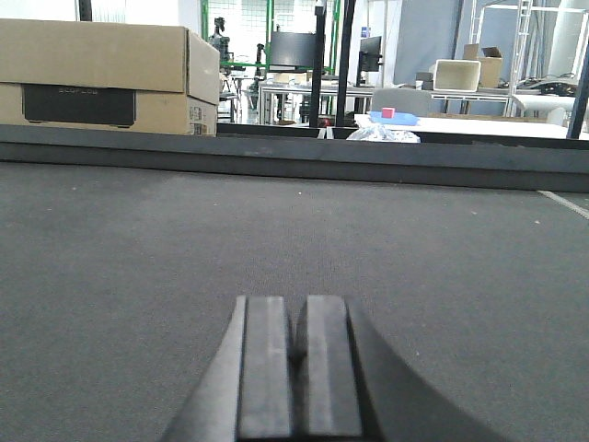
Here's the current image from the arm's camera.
What's the z-distance of point (88, 119) from the camera in inches? Number only.
38.5
Please determine whether point (149, 187) is closer to the camera than point (140, 345).
No
Would you say point (358, 197) or point (144, 215) is farther from the camera?
point (358, 197)
between point (195, 350) and point (573, 159) which is further from camera
point (573, 159)
I need the actual distance from point (140, 345) to point (88, 119), not the on-screen one. Report lengths in inches. Number only.
28.6
